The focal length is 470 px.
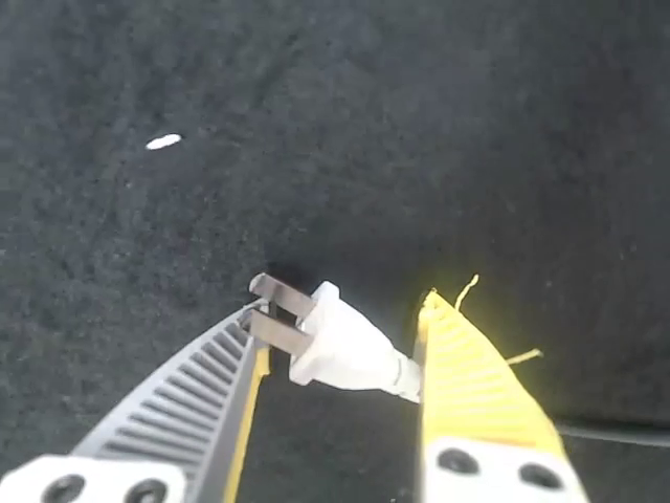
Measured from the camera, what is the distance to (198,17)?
102 mm

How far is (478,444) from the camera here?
0.252 feet

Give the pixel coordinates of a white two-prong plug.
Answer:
[341, 346]

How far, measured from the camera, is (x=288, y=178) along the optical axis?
0.114 m

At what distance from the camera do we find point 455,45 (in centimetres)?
10.5

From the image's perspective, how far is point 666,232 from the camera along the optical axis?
120 millimetres

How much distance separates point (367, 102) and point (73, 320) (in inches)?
3.70

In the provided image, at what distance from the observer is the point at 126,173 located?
114 millimetres

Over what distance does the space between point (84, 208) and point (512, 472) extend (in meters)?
0.106

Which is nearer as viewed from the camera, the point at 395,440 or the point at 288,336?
the point at 288,336

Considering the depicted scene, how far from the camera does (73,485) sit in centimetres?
7.1

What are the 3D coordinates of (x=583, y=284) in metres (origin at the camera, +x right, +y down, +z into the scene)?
(0.068, 0.010, 0.125)

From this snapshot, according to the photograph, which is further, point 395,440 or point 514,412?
point 395,440

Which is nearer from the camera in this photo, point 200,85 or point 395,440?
point 200,85

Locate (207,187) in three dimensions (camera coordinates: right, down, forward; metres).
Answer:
(-0.028, -0.014, 0.115)

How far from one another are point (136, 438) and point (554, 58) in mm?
114

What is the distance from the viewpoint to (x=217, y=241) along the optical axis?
119 millimetres

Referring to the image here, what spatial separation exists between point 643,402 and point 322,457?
9.5 centimetres
